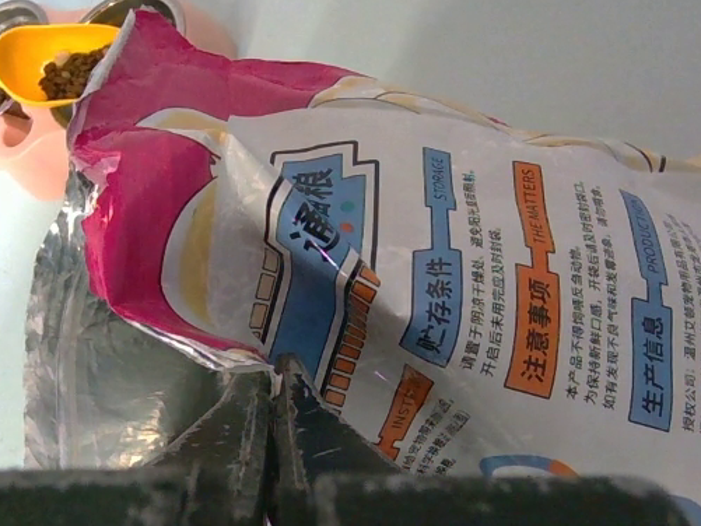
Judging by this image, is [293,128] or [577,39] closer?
[293,128]

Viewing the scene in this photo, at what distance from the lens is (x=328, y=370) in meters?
0.141

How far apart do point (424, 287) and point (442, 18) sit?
0.353 metres

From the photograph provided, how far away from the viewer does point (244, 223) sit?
14.0 cm

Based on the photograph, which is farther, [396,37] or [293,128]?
[396,37]

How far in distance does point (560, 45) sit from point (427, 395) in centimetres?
33.5

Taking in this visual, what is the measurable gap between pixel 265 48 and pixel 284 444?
0.451 metres

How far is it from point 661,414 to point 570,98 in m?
0.283

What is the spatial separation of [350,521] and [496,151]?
0.156m

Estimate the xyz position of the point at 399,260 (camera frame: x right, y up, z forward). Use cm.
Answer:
(1.1, 0.0, 14.4)

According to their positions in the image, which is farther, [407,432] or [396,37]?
[396,37]

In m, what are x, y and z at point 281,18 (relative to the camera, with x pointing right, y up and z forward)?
(-0.057, 0.197, 0.493)

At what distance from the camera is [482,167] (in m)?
0.171

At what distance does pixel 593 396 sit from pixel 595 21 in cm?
33.0

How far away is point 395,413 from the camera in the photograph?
141 mm

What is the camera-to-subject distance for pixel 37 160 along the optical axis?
47.5cm

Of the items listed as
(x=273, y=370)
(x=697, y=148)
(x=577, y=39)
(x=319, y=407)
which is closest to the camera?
(x=319, y=407)

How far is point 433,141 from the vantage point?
172 millimetres

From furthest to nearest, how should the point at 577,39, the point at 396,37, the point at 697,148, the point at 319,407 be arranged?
1. the point at 396,37
2. the point at 577,39
3. the point at 697,148
4. the point at 319,407

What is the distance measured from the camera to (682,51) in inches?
15.05

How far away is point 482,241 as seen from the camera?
154 millimetres

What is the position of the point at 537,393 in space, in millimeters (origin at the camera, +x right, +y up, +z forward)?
(43, -31, 145)

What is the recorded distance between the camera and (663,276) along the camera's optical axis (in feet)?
0.548
